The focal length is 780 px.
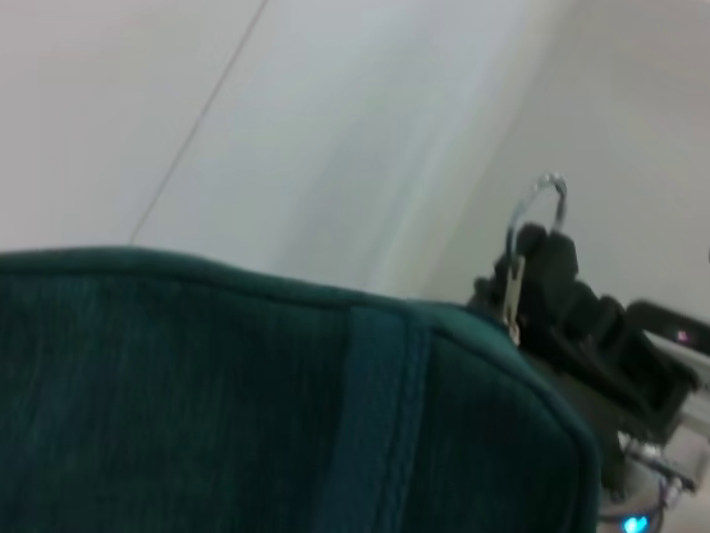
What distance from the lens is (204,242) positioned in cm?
77.7

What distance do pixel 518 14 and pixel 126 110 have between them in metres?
0.96

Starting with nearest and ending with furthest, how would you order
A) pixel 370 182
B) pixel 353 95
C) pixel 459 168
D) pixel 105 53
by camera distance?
pixel 105 53, pixel 353 95, pixel 370 182, pixel 459 168

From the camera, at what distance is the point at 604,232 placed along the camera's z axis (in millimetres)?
1605

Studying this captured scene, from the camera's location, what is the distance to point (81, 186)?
0.58 m

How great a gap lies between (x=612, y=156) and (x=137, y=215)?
1.22 m

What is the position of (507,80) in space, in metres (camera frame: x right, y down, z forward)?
(0.290, -0.355, 1.488)

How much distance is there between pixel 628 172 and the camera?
162.0 cm

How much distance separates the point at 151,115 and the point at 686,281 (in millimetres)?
1279

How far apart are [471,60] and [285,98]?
0.55 m

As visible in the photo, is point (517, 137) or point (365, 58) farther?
point (517, 137)

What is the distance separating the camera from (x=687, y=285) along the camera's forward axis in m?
1.58

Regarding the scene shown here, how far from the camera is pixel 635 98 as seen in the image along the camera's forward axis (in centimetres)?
164.9

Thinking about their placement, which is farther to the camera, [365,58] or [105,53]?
[365,58]

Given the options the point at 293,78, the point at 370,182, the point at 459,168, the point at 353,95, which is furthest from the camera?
the point at 459,168

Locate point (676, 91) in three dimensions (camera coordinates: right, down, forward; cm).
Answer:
(67.1, -36.6, 164.1)

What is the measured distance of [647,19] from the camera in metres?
1.68

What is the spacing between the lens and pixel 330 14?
30.95 inches

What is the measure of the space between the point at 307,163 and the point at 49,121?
40.5 cm

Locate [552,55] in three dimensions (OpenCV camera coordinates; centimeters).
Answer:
(42.2, -45.2, 167.9)

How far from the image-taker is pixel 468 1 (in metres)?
1.12

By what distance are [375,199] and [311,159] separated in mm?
264

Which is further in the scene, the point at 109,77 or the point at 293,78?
the point at 293,78
